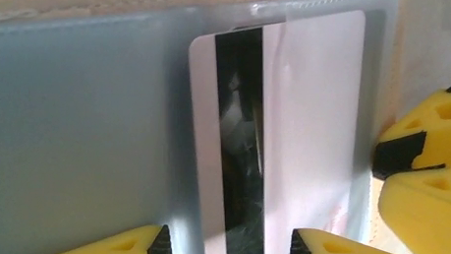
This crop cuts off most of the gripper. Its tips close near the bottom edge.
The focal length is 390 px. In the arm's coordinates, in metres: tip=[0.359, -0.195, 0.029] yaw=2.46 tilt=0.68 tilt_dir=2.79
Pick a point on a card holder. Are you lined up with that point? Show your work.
Card holder: at (46, 151)
Spot straight below the gripper: (219, 238)
Gap right in the image ~ -0.036 m
Gap up in the image ~ 0.030 m
Image right, in the arm's axes = (cos(yaw), sin(yaw)) = (cos(2.46), sin(2.46)) = (-0.777, 0.630)
Image up, in the arm's axes = (-sin(yaw), cos(yaw)) = (-0.630, -0.777)
Move = gap right * image right + gap up * image up = -0.036 * (-0.777, 0.630) + 0.030 * (-0.630, -0.777) = (0.009, -0.046) m
Goal = tip + move = (0.359, -0.195) + (0.009, -0.046) = (0.368, -0.241) m
Length of the move = sqrt(0.009**2 + (-0.046)**2) = 0.047 m
Lined up (within 0.02 m)? 0.047 >= 0.02, so no
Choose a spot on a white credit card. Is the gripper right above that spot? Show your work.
White credit card: at (311, 141)
Spot straight below the gripper: (219, 238)
Gap right in the image ~ 0.030 m
Gap up in the image ~ 0.020 m
Image right, in the arm's axes = (cos(yaw), sin(yaw)) = (cos(2.46), sin(2.46)) = (-0.777, 0.630)
Image up, in the arm's axes = (-sin(yaw), cos(yaw)) = (-0.630, -0.777)
Move = gap right * image right + gap up * image up = 0.030 * (-0.777, 0.630) + 0.020 * (-0.630, -0.777) = (-0.036, 0.003) m
Goal = tip + move = (0.359, -0.195) + (-0.036, 0.003) = (0.323, -0.192) m
Length of the move = sqrt((-0.036)**2 + 0.003**2) = 0.036 m
Lined up (within 0.02 m)? 0.036 >= 0.02, so no
